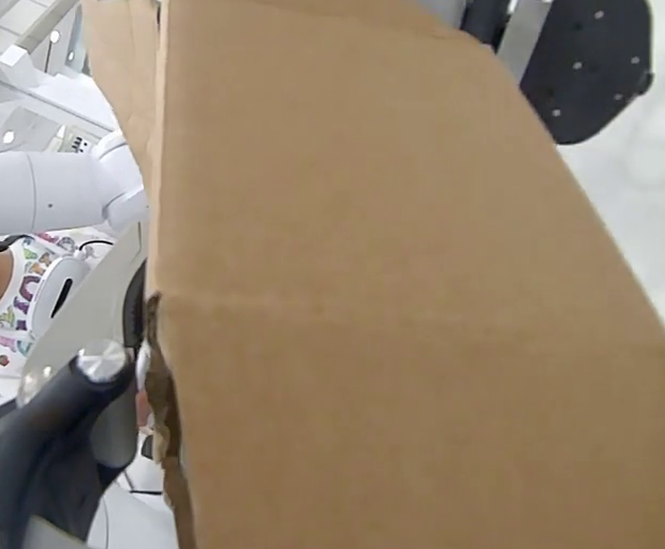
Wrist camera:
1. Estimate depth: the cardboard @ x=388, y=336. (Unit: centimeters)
7.9 centimeters
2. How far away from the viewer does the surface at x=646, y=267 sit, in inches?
11.8 inches
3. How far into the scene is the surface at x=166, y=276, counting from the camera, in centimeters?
6.8 centimeters
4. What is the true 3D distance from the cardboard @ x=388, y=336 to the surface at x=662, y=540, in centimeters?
4.3 centimeters
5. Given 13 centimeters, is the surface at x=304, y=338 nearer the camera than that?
yep
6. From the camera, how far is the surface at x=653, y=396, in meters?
0.086 meters
